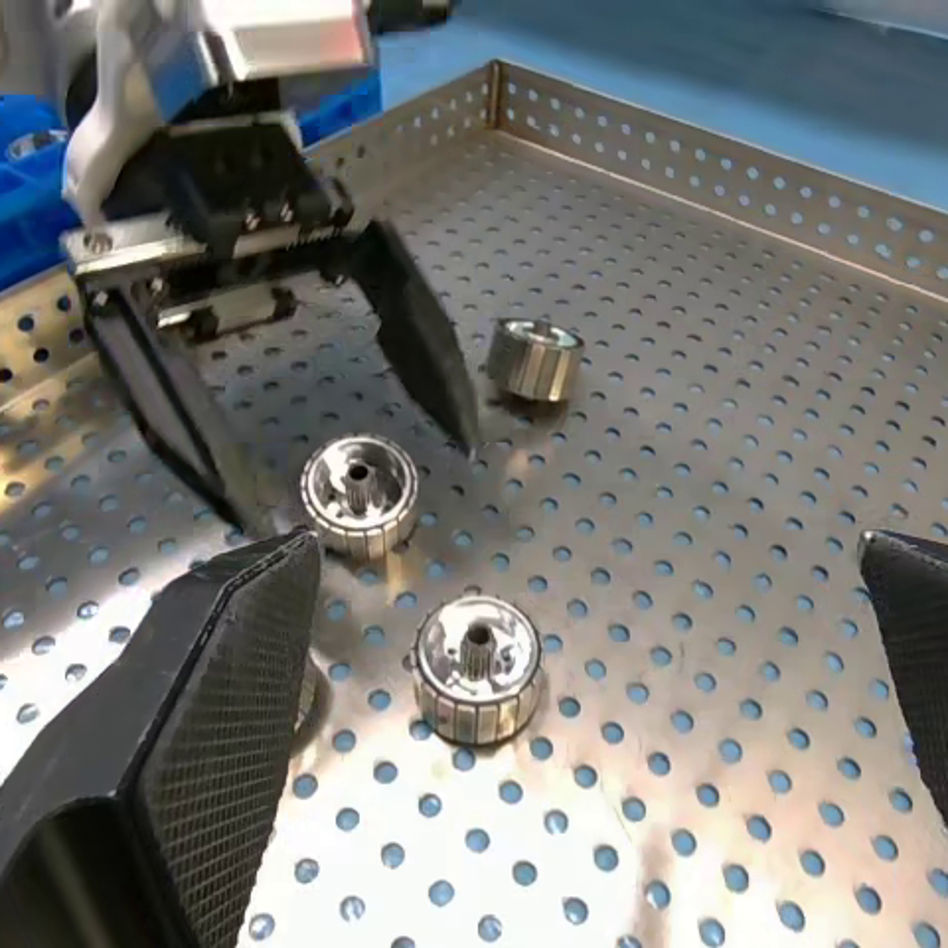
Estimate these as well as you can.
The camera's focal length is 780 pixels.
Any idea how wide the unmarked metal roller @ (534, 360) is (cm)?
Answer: 3.5
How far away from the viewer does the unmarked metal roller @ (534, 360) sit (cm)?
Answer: 29.0
